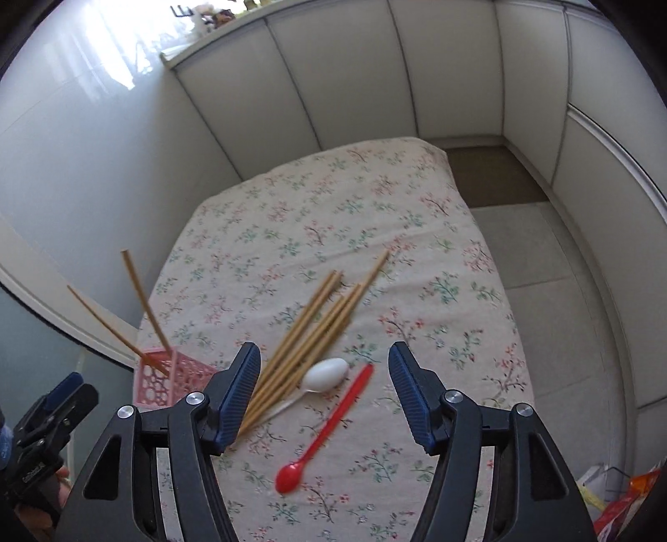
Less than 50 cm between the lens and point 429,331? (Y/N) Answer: Y
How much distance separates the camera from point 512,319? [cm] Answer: 24.6 cm or so.
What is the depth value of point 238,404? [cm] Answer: Estimated at 8.3 cm.
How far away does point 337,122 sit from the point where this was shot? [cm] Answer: Depth: 84.2 cm.
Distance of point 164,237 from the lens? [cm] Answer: About 64.5 cm from the camera.
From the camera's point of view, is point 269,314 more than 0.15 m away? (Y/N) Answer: Y
